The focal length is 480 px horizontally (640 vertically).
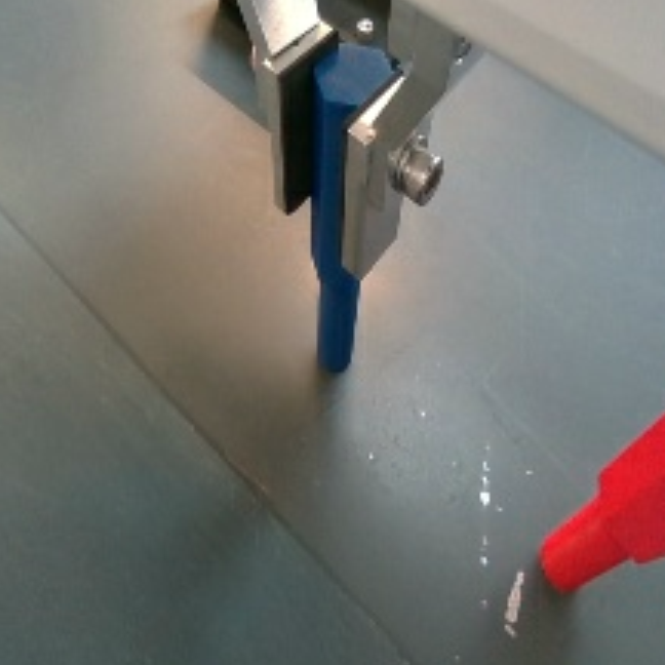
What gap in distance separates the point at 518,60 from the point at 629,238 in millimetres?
216

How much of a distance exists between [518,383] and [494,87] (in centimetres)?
15.1

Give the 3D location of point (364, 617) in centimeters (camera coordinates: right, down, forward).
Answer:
(1.0, 6.8, 15.5)

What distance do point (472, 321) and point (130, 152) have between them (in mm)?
184

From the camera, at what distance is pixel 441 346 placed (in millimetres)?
212

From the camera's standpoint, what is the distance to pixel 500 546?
17.8 cm

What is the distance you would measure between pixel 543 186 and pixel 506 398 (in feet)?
0.338

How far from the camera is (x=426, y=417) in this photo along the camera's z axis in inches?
7.76

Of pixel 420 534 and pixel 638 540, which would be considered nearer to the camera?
pixel 638 540

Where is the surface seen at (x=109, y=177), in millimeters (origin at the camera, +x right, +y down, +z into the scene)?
(-114, -60, 238)

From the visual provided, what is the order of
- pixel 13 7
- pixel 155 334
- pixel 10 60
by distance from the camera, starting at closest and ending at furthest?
pixel 155 334, pixel 10 60, pixel 13 7

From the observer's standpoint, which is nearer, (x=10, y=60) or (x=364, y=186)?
(x=364, y=186)

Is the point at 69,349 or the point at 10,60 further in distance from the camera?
the point at 10,60

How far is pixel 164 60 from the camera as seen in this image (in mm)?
279

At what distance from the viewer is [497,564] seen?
17.5 centimetres

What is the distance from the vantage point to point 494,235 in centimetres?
24.0

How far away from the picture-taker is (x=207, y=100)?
26.7cm

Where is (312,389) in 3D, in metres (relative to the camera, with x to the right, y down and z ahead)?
(-0.008, 0.017, 0.198)

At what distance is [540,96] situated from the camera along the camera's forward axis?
0.943 ft

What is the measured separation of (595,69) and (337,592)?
132 millimetres

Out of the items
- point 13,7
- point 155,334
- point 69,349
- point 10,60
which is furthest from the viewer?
point 13,7

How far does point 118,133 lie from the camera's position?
0.822 ft

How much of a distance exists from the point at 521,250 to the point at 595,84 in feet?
0.603
